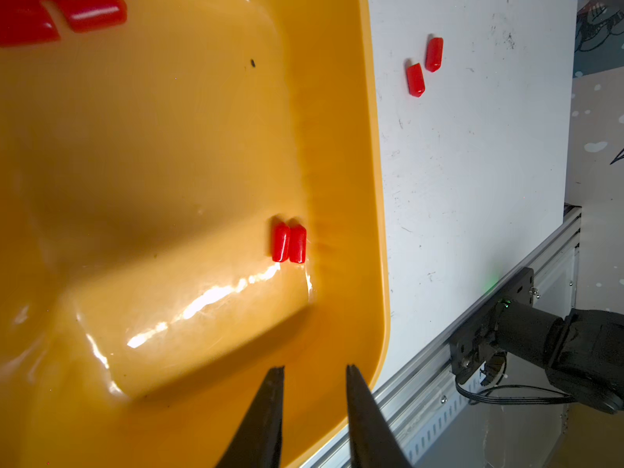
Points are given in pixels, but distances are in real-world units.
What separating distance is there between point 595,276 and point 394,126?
0.563 m

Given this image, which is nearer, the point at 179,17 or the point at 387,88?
the point at 179,17

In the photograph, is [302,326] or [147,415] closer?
[147,415]

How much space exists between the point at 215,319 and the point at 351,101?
0.141m

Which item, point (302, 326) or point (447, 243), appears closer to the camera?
point (302, 326)

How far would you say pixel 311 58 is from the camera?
14.0 cm

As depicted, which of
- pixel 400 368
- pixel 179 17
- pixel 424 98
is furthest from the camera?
pixel 400 368

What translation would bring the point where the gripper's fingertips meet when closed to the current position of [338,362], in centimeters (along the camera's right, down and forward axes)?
(1.5, 2.7, 7.1)

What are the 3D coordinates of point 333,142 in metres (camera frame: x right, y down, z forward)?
(0.012, -0.047, 0.144)

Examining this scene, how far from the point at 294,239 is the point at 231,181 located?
0.172 ft

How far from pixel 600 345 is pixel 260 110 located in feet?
1.231

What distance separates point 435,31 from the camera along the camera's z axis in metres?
0.225

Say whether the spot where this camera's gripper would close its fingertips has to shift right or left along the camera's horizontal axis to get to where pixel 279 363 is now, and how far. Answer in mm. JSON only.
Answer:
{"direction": "left", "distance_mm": 24}

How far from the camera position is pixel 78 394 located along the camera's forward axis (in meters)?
0.127

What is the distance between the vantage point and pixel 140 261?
13.9cm

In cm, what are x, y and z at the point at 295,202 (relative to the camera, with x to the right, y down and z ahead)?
(-1.1, -2.0, 17.8)

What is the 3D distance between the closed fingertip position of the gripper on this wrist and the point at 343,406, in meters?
0.069

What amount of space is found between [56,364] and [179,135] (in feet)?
0.377

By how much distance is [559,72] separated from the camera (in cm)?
35.7

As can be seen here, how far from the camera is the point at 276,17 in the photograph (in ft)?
0.479

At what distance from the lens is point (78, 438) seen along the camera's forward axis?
0.120 metres

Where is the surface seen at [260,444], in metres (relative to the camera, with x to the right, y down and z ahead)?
(-0.012, 0.047, 0.063)

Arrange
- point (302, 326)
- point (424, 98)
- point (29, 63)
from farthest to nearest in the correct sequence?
point (424, 98)
point (302, 326)
point (29, 63)

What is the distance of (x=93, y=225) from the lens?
0.127m

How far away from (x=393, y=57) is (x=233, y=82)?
0.443 ft

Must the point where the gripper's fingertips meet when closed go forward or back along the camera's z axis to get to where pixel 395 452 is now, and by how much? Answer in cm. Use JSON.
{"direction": "back", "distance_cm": 3.6}

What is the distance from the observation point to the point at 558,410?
571 millimetres
